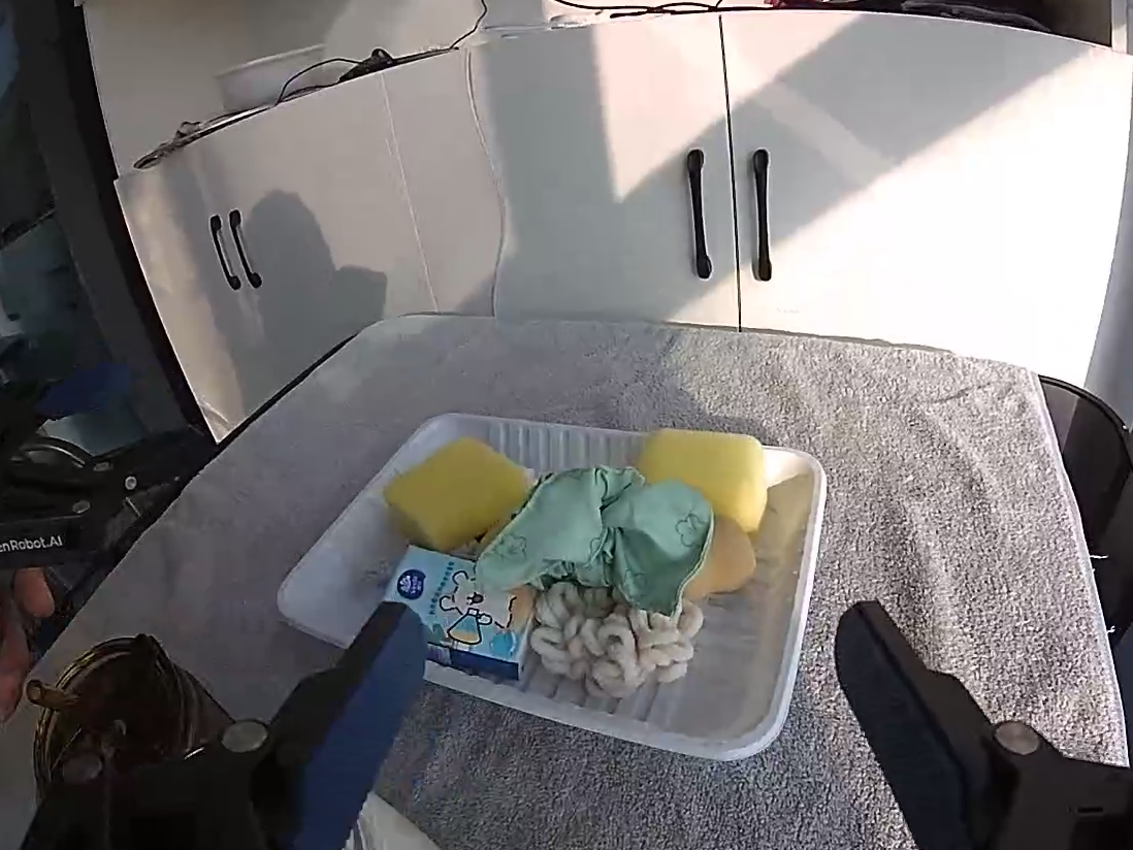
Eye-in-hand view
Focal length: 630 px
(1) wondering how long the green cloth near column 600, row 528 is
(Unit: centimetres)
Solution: Around 8.5 cm.
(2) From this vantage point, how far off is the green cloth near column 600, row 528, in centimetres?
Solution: Around 26.7 cm.
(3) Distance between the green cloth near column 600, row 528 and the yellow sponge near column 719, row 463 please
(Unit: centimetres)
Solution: Around 8.7 cm.
